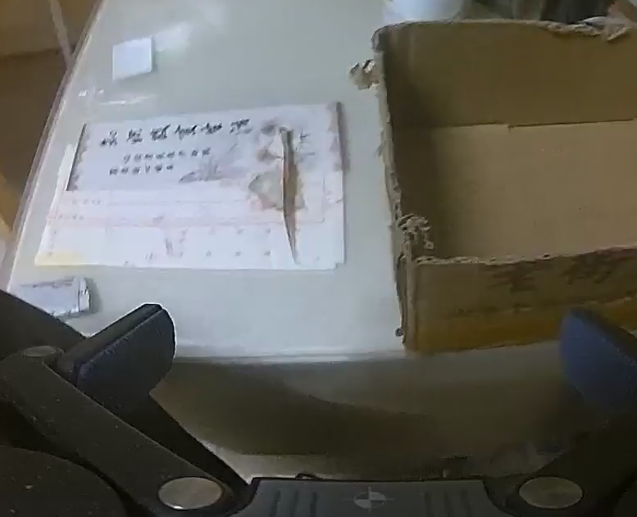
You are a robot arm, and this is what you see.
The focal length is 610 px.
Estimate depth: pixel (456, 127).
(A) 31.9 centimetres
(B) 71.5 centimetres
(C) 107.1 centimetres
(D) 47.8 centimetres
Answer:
(A) 31.9 centimetres
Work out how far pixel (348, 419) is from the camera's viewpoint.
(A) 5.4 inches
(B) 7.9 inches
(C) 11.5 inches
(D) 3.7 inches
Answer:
(C) 11.5 inches
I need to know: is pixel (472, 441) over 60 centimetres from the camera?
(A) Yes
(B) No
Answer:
(B) No
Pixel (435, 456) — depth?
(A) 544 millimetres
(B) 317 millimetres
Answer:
(B) 317 millimetres
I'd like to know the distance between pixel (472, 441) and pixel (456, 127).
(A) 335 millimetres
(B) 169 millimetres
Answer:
(B) 169 millimetres
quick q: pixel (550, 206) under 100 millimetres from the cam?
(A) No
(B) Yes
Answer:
(A) No
